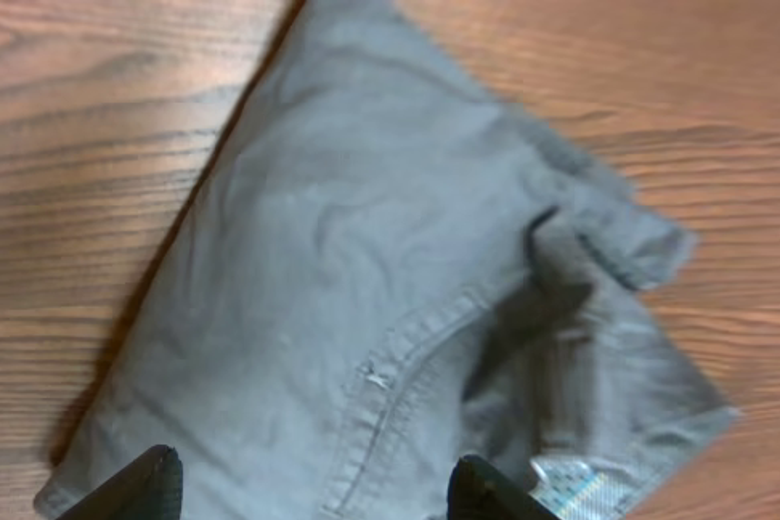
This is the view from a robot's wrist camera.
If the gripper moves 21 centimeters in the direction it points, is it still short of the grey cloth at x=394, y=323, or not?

no

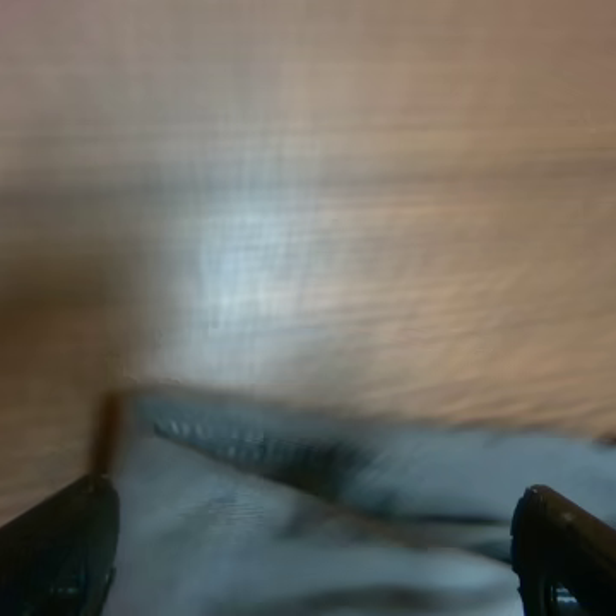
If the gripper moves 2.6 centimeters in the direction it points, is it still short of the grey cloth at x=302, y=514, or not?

yes

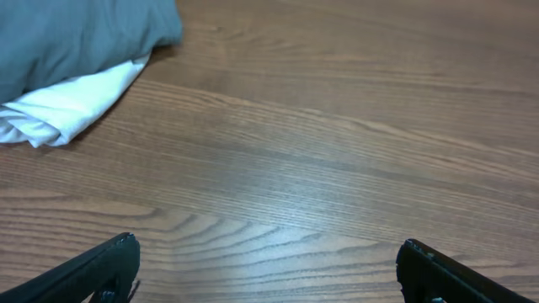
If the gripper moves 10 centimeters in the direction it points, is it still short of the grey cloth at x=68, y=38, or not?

yes

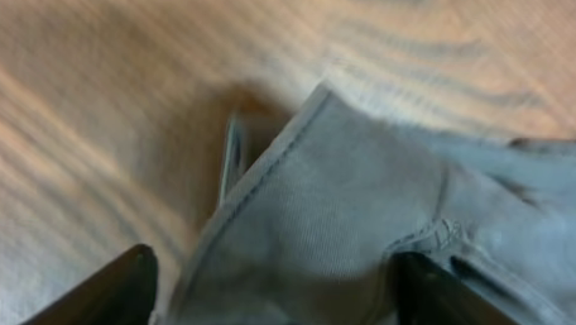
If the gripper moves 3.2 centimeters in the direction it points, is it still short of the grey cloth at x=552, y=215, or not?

yes

